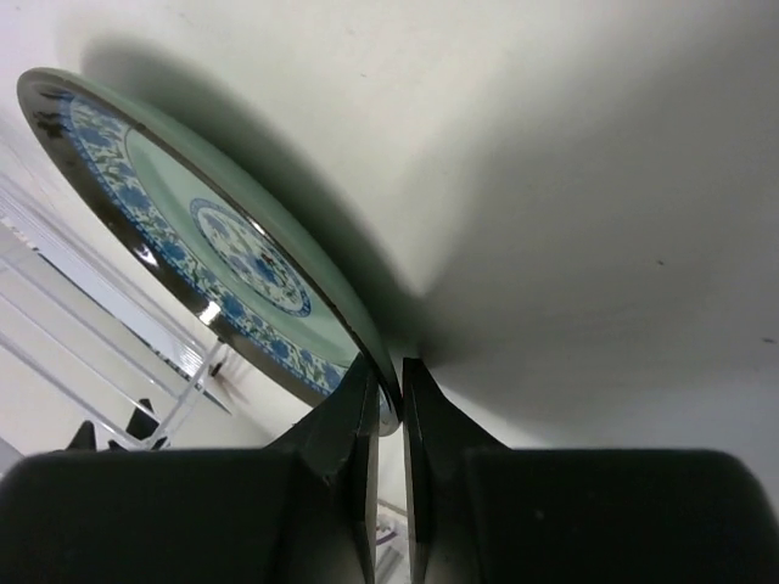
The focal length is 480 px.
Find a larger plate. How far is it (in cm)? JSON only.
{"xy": [192, 218], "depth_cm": 17.8}
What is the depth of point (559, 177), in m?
0.069
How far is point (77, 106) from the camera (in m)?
0.132
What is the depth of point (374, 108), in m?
0.080
